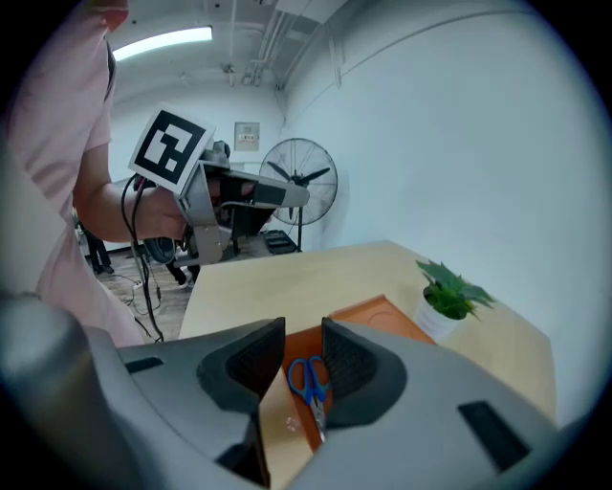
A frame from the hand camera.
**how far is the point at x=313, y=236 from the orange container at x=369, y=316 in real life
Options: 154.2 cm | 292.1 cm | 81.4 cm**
154.2 cm

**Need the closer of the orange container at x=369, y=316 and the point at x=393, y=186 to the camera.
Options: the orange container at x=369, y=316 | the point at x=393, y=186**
the orange container at x=369, y=316

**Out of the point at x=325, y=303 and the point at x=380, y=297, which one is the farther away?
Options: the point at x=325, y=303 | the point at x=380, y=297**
the point at x=325, y=303

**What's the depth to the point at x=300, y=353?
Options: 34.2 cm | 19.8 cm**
19.8 cm

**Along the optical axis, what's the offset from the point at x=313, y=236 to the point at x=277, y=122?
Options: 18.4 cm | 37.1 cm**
37.1 cm

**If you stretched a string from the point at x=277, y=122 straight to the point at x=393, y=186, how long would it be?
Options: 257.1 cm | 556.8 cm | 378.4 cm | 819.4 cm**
257.1 cm

